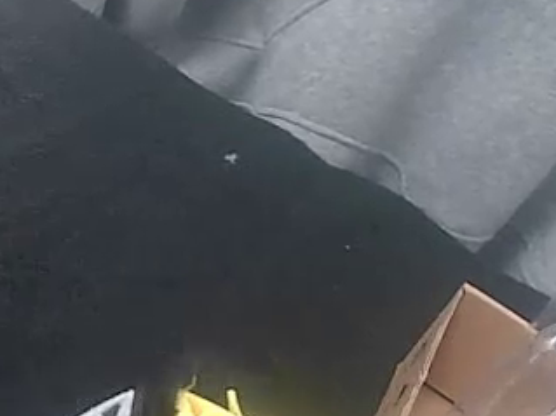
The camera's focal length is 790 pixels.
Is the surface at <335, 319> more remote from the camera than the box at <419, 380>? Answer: yes
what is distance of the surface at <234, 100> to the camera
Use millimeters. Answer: Around 684 millimeters.
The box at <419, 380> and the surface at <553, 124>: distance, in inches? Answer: I get 16.2 inches.
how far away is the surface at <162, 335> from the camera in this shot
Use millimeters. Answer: About 292 millimeters from the camera.
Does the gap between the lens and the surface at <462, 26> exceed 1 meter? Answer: no
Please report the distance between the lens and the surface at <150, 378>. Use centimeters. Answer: The camera is 27.3 centimeters from the surface at <150, 378>.
